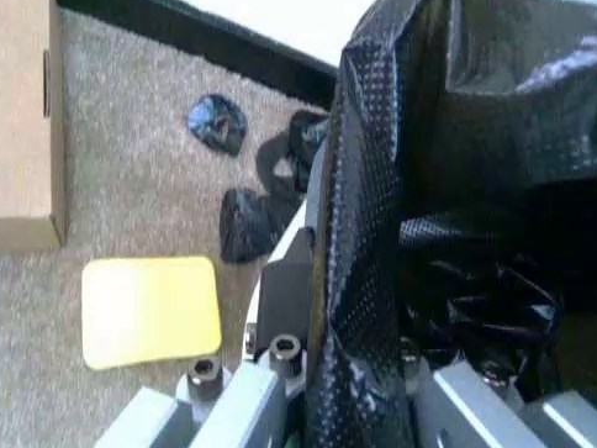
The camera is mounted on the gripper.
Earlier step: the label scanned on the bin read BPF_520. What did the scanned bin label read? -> BPF_520
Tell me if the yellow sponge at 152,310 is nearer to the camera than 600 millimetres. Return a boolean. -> True
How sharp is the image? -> It is rather soft and slightly blurry.
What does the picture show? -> A gripper is beside a container lined with a shiny black plastic bag, with a flat yellow item, a cardboard box and some dark items nearby.
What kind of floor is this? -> Carpeted floor
